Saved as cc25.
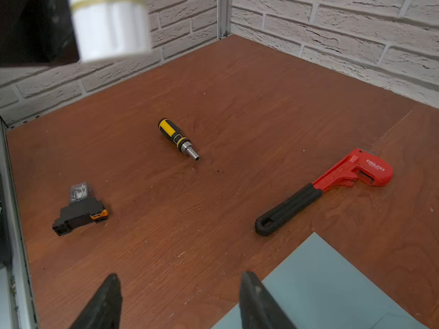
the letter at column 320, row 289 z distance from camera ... 29 cm
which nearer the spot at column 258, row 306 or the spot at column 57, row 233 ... the spot at column 258, row 306
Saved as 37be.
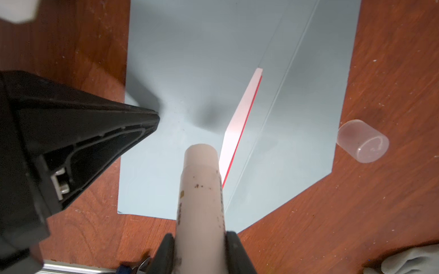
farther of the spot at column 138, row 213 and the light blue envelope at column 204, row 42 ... the spot at column 138, row 213
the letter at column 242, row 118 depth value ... 16 cm
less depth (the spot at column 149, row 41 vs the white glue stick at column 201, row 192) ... the white glue stick at column 201, row 192
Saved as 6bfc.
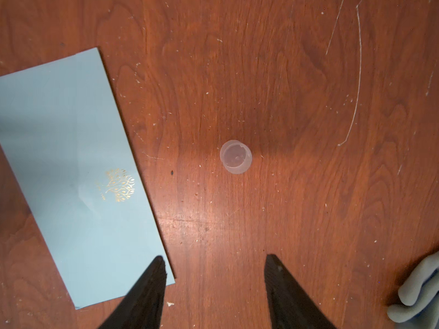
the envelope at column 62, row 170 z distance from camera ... 17 cm
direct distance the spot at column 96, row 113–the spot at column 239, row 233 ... 17 cm
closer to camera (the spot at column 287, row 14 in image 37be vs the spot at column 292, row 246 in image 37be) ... the spot at column 287, row 14 in image 37be
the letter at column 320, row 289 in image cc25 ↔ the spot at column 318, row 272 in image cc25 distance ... 2 cm
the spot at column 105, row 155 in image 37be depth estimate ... 12 cm
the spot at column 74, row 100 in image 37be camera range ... 9 cm
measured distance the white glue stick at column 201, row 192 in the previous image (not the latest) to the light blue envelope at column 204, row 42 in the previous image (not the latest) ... 9 cm
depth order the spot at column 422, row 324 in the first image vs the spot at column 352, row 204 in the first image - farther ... the spot at column 352, row 204 in the first image
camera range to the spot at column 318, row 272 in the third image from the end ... 31 cm
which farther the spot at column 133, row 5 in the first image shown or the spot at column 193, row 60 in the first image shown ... the spot at column 193, row 60 in the first image shown
